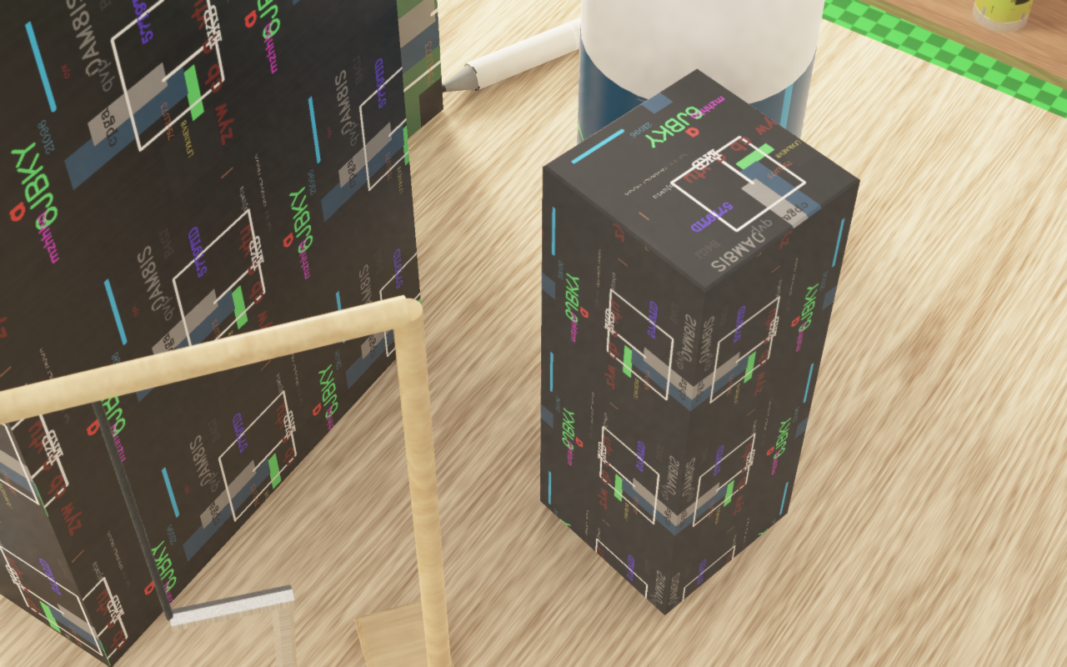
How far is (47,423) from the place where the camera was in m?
0.50

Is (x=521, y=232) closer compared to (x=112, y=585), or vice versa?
(x=112, y=585)

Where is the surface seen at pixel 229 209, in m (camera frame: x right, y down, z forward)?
(-0.101, -0.041, 0.535)

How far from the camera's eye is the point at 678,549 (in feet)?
1.91

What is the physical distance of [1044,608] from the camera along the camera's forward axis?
618 mm

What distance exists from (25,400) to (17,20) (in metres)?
0.12

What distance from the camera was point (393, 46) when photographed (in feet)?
1.90

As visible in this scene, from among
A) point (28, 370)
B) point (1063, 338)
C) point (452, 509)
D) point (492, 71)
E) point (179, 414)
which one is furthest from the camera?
point (492, 71)

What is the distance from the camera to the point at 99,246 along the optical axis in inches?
19.04

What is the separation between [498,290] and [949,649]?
9.85 inches

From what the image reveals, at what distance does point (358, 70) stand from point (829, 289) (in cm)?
18.1

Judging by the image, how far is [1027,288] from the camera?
2.373ft

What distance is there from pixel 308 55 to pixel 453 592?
0.709 feet

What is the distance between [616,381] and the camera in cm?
54.4

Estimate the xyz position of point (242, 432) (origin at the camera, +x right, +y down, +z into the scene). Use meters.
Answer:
(-0.110, 0.037, 0.608)

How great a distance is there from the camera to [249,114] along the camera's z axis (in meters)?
0.52

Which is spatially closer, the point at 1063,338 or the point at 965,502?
the point at 965,502
